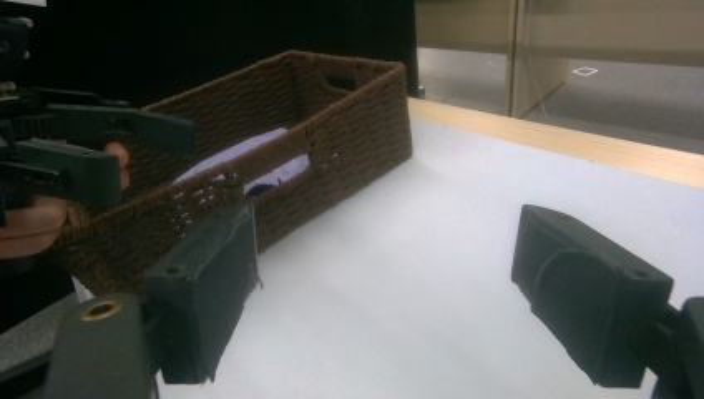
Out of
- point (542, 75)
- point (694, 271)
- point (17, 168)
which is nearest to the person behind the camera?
point (17, 168)

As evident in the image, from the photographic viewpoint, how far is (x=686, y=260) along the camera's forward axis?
28.2 cm

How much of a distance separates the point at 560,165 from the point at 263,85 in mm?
443

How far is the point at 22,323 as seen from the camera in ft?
3.85

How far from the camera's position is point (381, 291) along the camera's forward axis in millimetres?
317

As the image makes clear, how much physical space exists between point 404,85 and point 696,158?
33.6 cm

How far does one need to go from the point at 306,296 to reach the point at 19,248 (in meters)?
0.20

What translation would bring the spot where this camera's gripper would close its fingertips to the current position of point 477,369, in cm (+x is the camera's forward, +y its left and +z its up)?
(13.5, -7.8, -11.1)

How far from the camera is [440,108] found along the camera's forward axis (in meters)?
0.63

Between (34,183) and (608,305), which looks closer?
(608,305)

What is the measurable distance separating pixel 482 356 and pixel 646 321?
0.21m

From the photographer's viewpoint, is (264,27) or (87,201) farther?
(264,27)

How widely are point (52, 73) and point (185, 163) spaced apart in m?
0.62

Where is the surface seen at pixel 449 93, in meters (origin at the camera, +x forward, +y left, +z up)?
(2.217, -0.601, 0.648)

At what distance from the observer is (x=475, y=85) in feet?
7.43

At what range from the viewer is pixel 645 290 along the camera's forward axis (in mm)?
62

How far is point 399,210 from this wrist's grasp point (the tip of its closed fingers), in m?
0.29

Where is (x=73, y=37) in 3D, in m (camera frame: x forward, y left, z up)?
(0.867, 0.672, 0.392)

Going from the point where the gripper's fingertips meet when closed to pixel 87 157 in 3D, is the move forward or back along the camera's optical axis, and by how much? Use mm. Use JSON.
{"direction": "forward", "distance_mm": 40}

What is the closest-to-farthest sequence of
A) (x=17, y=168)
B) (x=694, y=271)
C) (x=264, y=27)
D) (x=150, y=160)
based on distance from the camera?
(x=17, y=168), (x=694, y=271), (x=150, y=160), (x=264, y=27)

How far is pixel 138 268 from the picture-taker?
12.32 inches

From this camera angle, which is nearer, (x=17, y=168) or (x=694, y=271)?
(x=17, y=168)

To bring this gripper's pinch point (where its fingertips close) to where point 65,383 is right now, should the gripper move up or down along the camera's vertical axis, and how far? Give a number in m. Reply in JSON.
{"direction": "down", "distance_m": 0.017}

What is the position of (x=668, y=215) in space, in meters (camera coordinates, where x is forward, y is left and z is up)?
(0.322, -0.284, -0.014)

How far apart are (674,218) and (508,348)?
20.5cm

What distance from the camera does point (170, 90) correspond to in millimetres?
1041

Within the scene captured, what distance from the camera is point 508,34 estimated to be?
5.192 ft
